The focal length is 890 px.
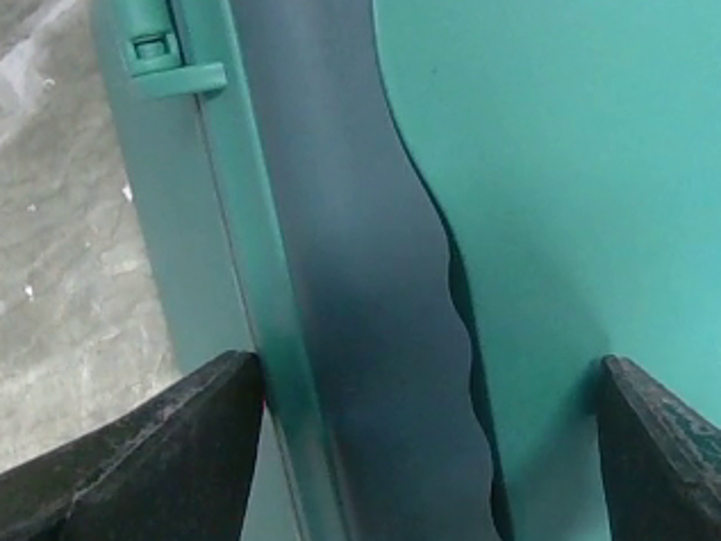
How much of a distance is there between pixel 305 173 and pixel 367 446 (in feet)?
0.134

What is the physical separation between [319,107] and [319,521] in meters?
0.063

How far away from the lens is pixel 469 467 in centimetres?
13.8

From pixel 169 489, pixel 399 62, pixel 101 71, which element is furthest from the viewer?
pixel 101 71

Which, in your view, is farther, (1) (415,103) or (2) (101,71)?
(2) (101,71)

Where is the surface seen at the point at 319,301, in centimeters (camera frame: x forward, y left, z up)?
(12.7, 0.5, -0.4)

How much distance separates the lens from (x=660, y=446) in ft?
0.323

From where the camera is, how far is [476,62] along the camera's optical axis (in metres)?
0.129

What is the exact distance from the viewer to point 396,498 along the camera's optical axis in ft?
0.440

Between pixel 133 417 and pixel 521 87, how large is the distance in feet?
0.236

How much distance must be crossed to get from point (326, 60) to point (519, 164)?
34 millimetres

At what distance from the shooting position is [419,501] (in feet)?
0.444

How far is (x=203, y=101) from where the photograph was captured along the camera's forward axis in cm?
13.0

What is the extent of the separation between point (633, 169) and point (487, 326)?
1.42 inches

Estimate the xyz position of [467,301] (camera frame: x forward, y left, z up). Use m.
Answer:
(0.133, -0.016, -0.005)

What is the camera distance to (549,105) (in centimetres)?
13.4

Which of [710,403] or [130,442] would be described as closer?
[130,442]

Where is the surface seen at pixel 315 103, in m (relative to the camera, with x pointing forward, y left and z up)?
(0.122, 0.006, 0.023)

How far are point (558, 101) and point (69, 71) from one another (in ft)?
0.540

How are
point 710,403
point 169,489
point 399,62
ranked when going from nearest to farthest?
1. point 169,489
2. point 399,62
3. point 710,403

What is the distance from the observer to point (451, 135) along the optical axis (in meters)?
0.129

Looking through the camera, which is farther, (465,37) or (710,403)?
(710,403)

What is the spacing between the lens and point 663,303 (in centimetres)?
14.8
